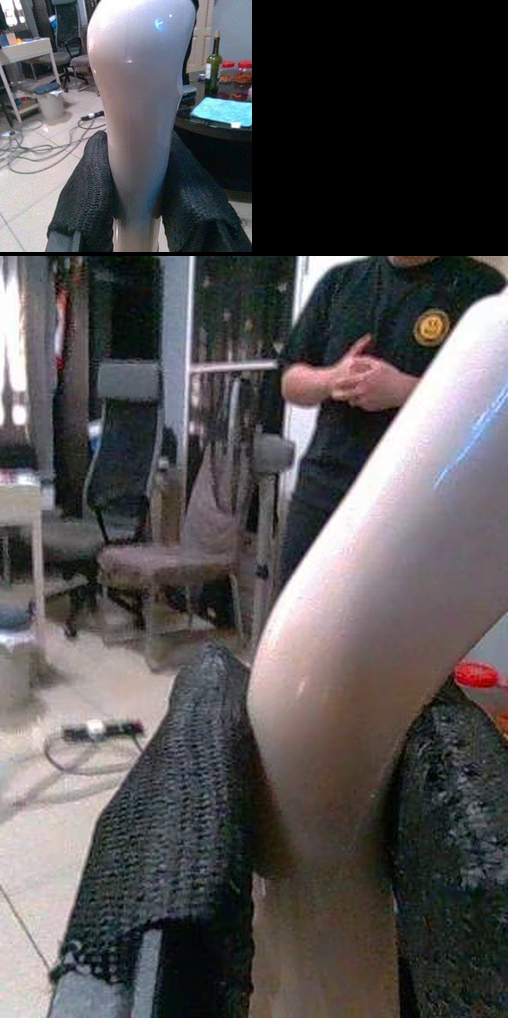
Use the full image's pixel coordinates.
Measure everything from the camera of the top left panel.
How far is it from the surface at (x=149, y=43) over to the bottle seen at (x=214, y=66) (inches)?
Approx. 41.1 inches.
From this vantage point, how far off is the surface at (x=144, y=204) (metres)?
Approx. 0.071 metres.
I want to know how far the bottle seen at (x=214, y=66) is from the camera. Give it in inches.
Approx. 39.5 inches.
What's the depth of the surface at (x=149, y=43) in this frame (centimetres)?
Approx. 6.8 centimetres.
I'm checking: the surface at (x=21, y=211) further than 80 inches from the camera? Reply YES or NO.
NO.
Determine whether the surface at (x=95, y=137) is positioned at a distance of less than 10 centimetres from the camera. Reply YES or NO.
YES.
